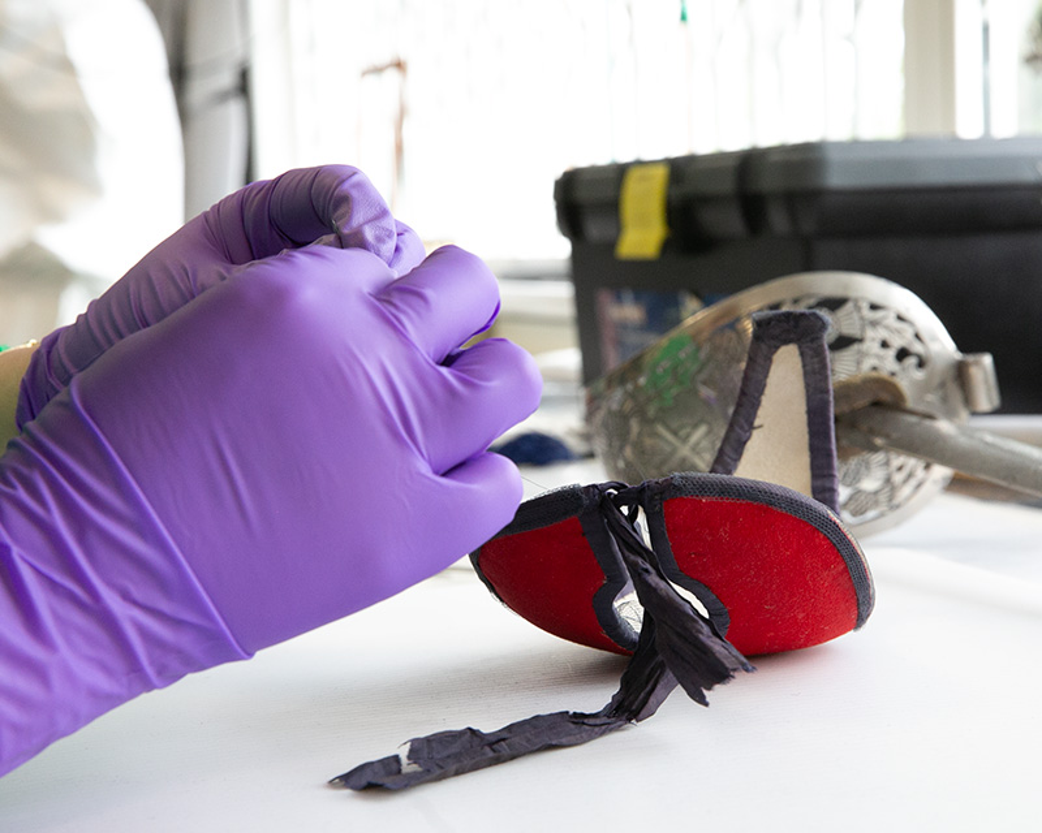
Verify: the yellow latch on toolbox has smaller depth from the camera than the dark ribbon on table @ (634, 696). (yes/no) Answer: no
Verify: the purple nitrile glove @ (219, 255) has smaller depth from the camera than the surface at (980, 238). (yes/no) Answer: yes
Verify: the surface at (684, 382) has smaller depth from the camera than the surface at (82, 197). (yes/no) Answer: yes
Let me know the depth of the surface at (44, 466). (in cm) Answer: ~42 cm
